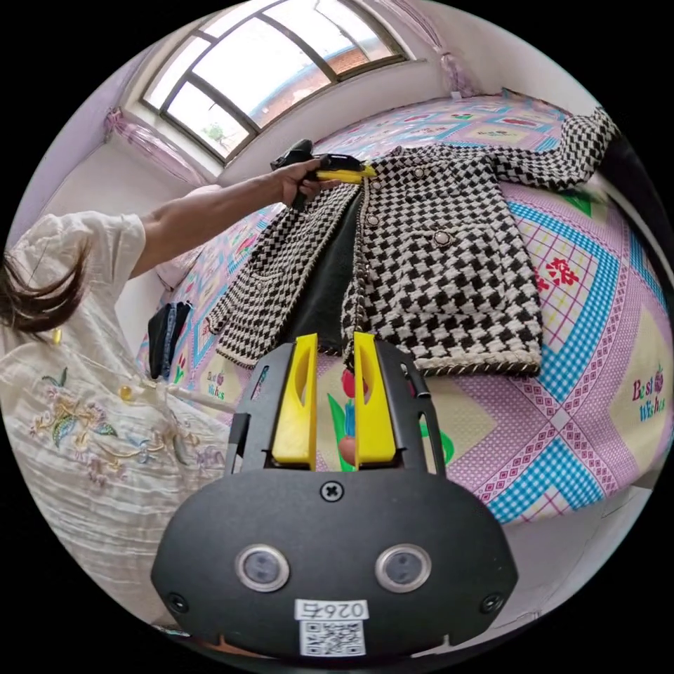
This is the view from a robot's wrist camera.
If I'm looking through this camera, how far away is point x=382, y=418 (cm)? That's 7.3 centimeters.
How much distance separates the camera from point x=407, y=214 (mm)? Roughly 227 millimeters from the viewpoint.
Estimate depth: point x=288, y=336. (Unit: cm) 27.2 centimeters from the camera.
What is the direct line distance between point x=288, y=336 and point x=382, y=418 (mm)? Close to 221 millimeters.
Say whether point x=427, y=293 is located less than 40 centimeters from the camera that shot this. yes
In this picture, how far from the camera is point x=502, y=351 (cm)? 12.3 centimeters from the camera.
